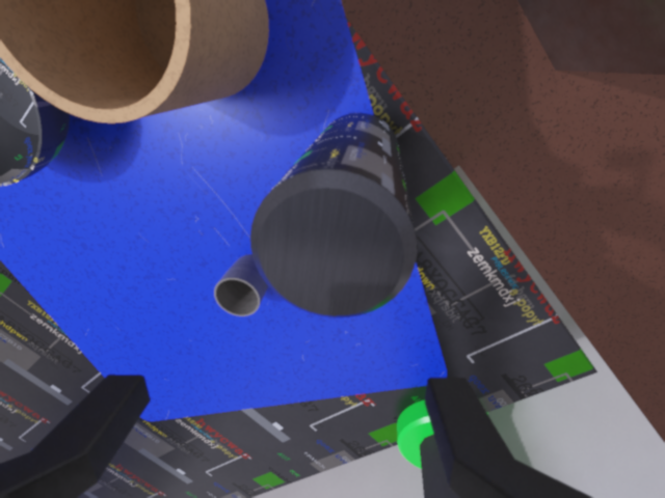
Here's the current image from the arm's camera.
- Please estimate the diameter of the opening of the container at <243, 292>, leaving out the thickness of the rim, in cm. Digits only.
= 3.1
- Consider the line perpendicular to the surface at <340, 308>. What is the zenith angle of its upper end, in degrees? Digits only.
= 0
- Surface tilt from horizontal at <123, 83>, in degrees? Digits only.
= 90
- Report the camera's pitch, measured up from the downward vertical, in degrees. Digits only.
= 29
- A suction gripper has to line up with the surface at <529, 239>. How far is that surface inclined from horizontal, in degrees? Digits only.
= 0
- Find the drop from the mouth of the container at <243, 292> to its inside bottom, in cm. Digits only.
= 3.3
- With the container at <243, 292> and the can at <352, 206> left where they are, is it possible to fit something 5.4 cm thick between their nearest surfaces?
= yes
